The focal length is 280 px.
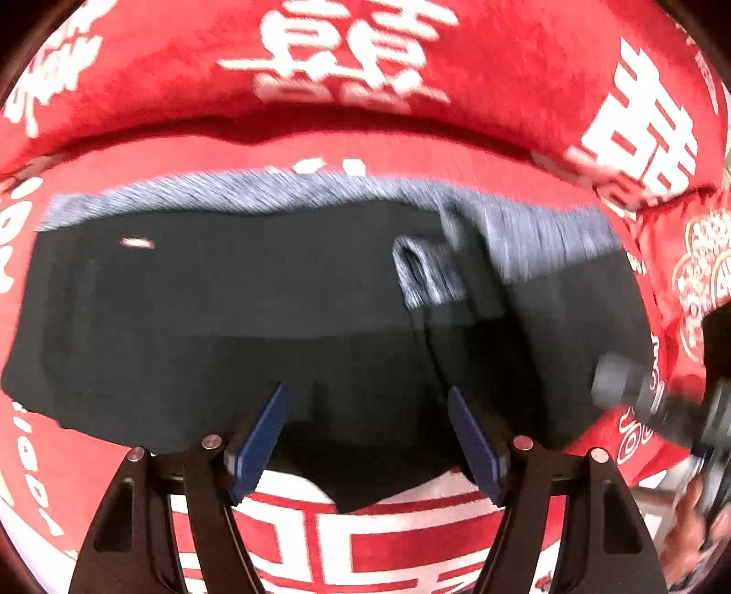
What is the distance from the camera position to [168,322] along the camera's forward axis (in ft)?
0.46

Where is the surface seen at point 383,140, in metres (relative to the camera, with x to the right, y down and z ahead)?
(0.016, -0.169, 0.243)

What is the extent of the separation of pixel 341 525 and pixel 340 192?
0.722 ft

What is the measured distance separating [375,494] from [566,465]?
11.3 centimetres

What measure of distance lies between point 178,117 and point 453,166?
0.29 metres

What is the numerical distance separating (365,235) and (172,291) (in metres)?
0.13

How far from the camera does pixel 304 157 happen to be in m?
0.23

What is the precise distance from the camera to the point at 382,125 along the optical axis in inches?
9.65

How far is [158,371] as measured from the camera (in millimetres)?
132

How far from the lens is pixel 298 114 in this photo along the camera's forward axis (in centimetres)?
22.7

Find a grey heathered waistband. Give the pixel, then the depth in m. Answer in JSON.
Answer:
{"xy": [291, 192], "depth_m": 0.175}

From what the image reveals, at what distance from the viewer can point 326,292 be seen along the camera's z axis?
15.7 centimetres

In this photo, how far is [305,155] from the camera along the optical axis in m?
0.23

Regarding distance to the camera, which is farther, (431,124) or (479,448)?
(431,124)

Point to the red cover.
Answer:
(411,59)

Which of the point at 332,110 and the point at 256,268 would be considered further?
the point at 332,110

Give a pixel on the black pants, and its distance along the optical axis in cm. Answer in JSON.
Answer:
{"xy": [228, 330], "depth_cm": 14.7}

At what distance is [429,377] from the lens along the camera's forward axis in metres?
0.15

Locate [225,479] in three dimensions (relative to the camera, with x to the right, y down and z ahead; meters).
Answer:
(-0.039, 0.046, 0.060)

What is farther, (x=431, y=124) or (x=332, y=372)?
(x=431, y=124)
